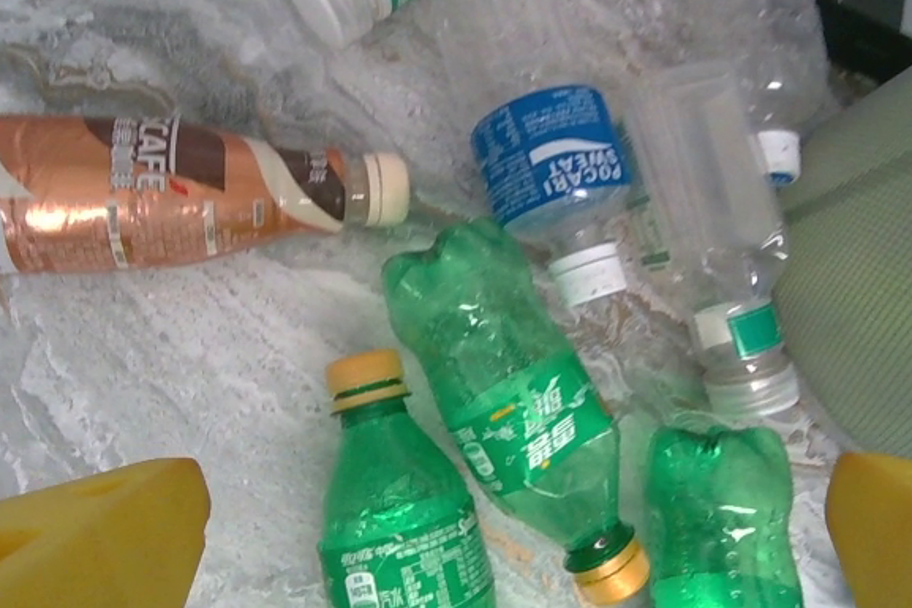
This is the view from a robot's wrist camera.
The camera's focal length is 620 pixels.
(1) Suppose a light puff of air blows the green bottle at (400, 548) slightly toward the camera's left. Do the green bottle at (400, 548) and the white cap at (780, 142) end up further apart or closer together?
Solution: Further apart
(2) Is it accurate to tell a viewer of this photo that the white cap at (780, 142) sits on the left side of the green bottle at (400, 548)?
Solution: No
